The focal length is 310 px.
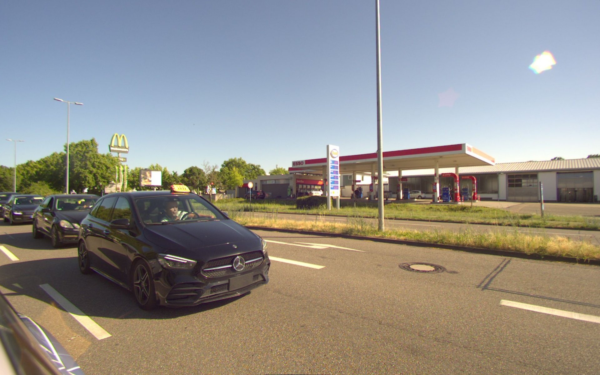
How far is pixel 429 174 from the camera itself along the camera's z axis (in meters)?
56.2

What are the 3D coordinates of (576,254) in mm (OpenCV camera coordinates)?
(5817, 1376, 6460)

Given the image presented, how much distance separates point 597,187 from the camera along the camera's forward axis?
136 ft

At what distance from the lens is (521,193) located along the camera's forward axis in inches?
1851

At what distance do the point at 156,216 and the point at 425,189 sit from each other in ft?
183

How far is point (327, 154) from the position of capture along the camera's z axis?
31.2 metres

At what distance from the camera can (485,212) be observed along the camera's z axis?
1030 inches

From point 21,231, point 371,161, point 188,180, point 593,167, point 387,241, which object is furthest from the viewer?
point 188,180

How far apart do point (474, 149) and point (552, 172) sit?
20756 mm

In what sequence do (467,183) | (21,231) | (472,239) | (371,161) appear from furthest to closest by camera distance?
(467,183), (371,161), (21,231), (472,239)

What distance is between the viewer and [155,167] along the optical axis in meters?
70.6

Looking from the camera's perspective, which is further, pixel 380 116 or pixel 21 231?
pixel 21 231

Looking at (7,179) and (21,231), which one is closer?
(21,231)

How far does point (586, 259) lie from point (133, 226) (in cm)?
826

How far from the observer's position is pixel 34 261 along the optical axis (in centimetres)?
698

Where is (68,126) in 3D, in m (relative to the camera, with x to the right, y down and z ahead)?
(-21.85, -5.61, 30.10)

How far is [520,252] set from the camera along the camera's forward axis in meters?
6.91

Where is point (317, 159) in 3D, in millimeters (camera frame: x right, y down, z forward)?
(3047, -3570, 42811)

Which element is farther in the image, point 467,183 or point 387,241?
point 467,183

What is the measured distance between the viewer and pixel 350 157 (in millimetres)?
39452

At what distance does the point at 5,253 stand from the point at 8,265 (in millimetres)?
2033

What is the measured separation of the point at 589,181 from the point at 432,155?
88.7ft

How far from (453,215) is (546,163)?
39.8 meters
